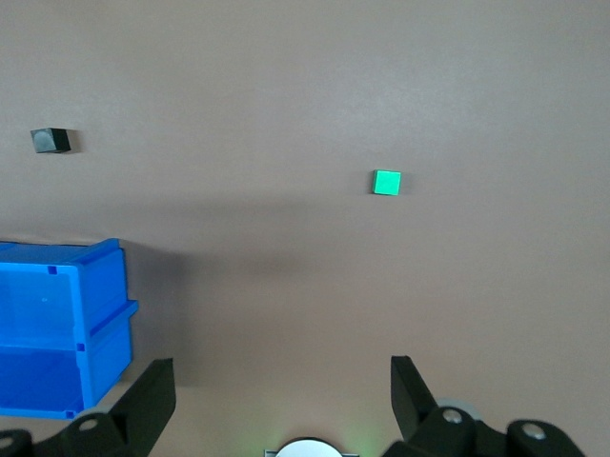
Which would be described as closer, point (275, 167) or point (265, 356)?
point (275, 167)

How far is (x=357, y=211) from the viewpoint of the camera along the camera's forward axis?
23.69 inches

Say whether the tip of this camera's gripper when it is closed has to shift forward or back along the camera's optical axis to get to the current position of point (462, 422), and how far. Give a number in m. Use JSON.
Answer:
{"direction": "back", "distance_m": 0.063}

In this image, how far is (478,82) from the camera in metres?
0.546

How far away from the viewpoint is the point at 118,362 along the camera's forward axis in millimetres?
631

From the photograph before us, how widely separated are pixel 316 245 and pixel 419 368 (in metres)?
0.291

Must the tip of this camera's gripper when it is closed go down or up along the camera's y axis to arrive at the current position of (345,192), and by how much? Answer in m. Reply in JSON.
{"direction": "up", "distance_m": 0.120}

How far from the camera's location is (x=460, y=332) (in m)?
0.634

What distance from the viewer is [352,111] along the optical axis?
56.8cm

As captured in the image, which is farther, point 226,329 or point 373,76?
point 226,329

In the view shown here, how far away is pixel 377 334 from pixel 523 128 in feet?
1.332

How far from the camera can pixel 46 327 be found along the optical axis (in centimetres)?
67.7

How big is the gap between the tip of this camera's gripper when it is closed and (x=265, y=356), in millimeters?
539

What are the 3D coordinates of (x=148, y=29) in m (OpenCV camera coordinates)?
(-0.246, -0.309, 0.564)

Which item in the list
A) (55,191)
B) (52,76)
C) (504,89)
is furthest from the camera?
(55,191)

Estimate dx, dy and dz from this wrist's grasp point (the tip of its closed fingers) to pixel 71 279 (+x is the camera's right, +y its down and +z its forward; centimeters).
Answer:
(-31.1, 0.8, 33.7)

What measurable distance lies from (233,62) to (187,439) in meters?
0.704

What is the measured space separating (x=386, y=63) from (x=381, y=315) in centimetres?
40.8

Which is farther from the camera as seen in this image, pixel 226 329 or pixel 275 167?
pixel 226 329

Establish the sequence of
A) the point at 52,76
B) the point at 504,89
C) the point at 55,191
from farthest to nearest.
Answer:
the point at 55,191 > the point at 52,76 > the point at 504,89

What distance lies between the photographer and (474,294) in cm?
61.7

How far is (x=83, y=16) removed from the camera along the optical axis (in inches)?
22.32

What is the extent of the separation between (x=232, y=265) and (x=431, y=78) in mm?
436

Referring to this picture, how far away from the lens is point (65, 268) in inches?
19.62

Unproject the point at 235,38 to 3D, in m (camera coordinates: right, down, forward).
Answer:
(-0.109, -0.292, 0.558)

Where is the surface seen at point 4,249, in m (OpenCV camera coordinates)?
(-0.493, 0.032, 0.595)

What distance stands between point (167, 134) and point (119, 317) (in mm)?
317
